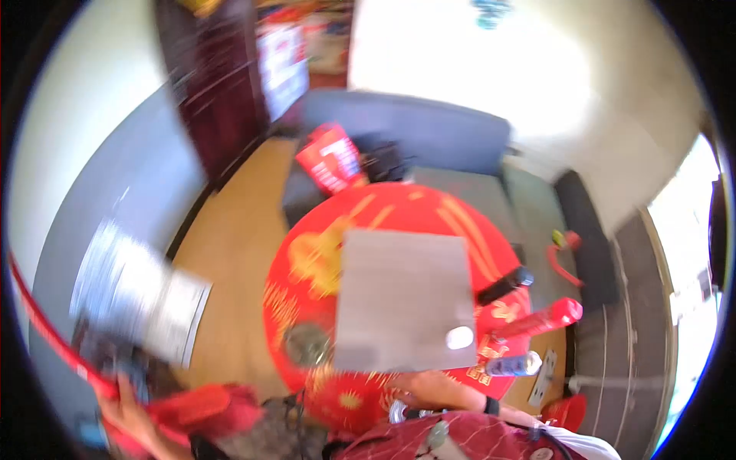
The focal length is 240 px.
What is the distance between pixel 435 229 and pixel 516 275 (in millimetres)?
333

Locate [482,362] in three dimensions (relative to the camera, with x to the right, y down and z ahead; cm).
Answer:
(36.3, 41.6, 60.5)

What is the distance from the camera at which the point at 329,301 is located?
0.673m

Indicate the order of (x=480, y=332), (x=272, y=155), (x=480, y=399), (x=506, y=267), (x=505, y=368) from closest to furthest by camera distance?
(x=480, y=399) < (x=505, y=368) < (x=480, y=332) < (x=506, y=267) < (x=272, y=155)

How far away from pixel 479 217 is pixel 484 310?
36.8cm

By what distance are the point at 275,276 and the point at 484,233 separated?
760mm

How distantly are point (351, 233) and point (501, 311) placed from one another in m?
0.593

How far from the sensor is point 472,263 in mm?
748

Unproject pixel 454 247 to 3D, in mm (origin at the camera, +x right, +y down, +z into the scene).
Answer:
(291, 52, 768)

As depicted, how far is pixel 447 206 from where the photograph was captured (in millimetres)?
886

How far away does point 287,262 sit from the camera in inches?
28.94

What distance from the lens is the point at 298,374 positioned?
0.557 metres

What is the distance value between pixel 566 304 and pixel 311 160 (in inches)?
40.74

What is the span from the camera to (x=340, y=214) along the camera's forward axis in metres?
0.834

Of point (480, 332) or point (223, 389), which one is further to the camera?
point (480, 332)

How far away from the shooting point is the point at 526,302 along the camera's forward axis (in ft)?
2.325

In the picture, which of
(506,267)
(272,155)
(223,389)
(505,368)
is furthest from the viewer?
(272,155)

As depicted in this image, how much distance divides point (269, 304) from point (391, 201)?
560 mm

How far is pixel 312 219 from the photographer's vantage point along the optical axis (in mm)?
814

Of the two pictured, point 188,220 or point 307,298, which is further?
point 188,220

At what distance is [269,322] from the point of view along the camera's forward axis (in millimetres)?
623

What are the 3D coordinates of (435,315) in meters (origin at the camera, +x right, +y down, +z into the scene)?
(0.197, 0.249, 0.652)
